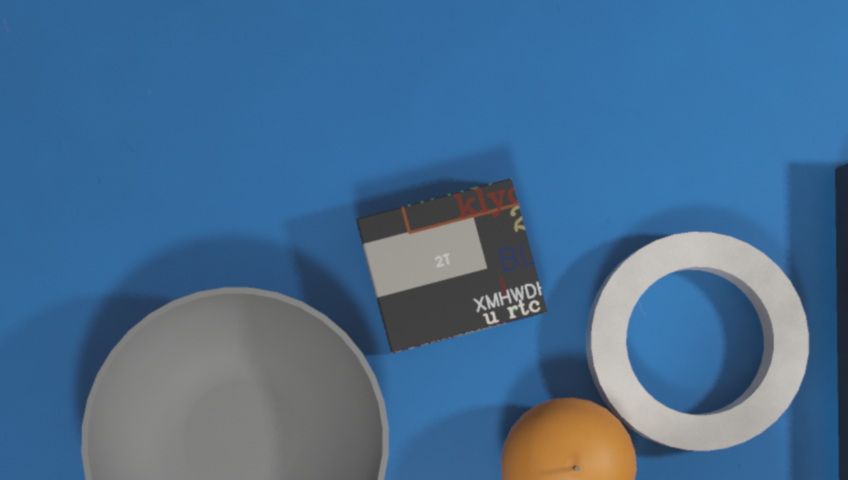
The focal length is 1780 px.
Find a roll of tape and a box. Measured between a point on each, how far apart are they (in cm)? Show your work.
Roll of tape: pixel (773, 317), depth ≈ 91.1 cm
Box: pixel (451, 265), depth ≈ 90.3 cm
Offset across the image ≈ 16.7 cm
Depth offset = 91.1 − 90.3 = 0.8 cm
Total distance = √(offset across the image² + depth offset²) = √(16.7² + 0.8²) = 16.7 cm
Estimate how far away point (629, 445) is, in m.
0.883
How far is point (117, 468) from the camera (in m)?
0.898
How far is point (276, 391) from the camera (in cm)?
92.1
